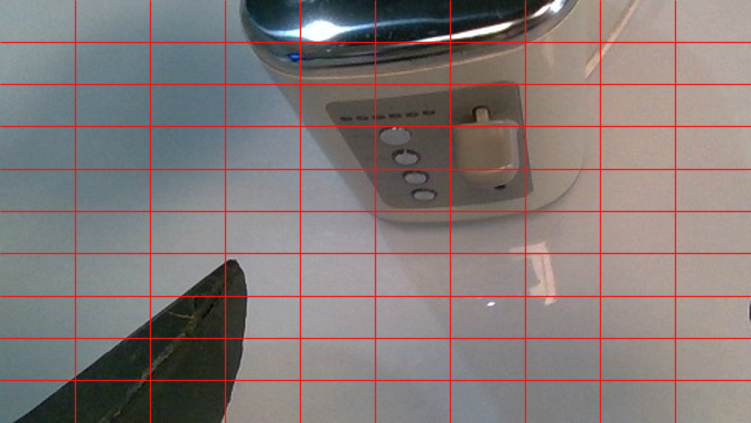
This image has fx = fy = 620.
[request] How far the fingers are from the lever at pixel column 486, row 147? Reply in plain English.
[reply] Looks like 165 mm.
